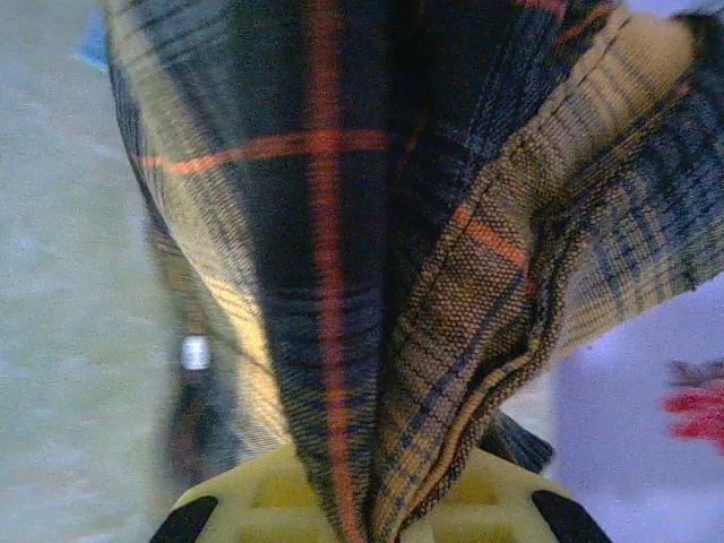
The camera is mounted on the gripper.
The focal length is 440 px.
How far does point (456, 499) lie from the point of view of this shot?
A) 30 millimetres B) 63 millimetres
B) 63 millimetres
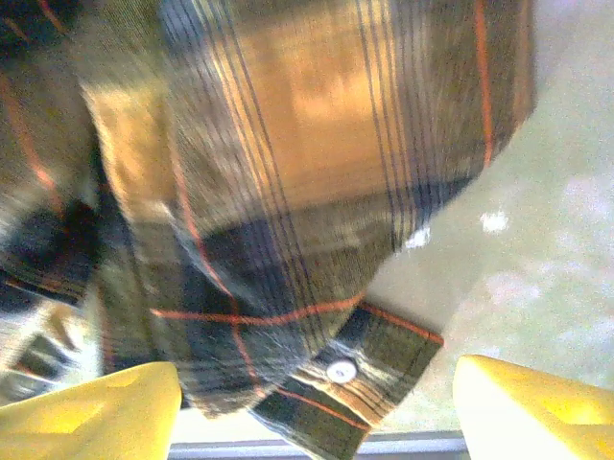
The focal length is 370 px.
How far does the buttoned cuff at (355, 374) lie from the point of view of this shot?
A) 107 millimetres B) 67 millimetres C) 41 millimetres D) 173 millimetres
D) 173 millimetres
